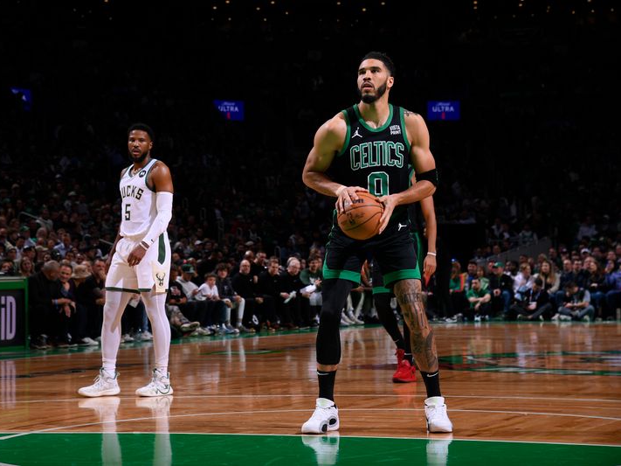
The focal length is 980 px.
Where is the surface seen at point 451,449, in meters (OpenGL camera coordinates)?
(0.70, -1.08, -4.87)

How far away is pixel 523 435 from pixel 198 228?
18680 mm

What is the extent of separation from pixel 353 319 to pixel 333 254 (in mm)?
14619

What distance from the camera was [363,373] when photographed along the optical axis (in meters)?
9.16

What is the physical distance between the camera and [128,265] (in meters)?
7.72

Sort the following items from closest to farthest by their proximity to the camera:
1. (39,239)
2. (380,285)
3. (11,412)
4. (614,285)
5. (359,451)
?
(359,451) < (11,412) < (380,285) < (39,239) < (614,285)

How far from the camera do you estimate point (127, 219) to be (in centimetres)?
793

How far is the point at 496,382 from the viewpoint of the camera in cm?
817

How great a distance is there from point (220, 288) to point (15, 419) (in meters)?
11.5

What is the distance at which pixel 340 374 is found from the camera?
9.11 metres

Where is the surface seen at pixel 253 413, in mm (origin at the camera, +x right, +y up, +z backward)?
(-374, -1184, -6436)

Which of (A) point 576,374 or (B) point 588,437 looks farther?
(A) point 576,374

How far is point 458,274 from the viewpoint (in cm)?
2198

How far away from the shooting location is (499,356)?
1108 cm

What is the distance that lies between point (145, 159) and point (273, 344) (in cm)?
646

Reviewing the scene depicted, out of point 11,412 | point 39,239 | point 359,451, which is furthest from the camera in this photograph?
point 39,239

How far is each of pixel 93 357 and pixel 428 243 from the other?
5.46 m

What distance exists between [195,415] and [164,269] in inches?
71.6

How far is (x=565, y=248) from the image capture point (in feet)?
84.1

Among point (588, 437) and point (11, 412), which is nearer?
point (588, 437)

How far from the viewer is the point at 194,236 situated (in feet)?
73.2

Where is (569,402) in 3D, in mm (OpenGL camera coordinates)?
(1774, -1159, -6724)

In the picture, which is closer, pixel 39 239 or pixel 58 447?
pixel 58 447
